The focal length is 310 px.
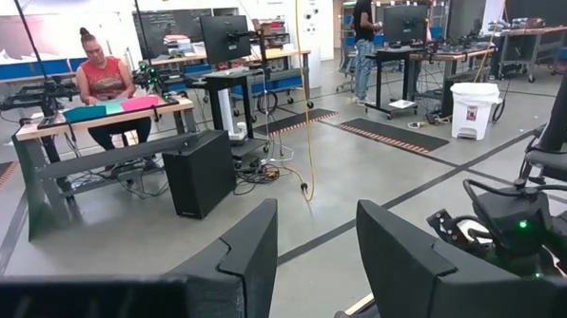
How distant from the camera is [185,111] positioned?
108.27 inches

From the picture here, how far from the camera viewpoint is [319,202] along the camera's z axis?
2587 mm

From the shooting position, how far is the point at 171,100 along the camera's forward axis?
8.794ft

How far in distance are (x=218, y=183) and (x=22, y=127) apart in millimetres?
1468

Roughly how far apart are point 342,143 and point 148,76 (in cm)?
223.6

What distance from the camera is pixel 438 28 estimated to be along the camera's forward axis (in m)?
5.233

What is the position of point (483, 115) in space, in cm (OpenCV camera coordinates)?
(221.6, -48.5, 333.0)

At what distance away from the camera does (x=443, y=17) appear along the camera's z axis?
210.13 inches

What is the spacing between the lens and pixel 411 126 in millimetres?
4066

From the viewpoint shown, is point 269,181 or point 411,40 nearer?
point 269,181

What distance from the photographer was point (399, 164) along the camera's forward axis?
3.098m

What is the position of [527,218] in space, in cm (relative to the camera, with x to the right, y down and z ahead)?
(29.0, 7.1, 35.6)

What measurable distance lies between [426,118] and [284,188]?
2.501 meters

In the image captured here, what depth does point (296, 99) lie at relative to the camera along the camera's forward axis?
5.684 metres

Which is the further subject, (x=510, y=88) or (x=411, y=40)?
(x=510, y=88)

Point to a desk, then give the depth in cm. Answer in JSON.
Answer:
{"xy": [76, 121], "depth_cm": 230.6}

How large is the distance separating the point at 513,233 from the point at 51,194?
10.075 ft

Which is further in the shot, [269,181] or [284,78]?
[284,78]
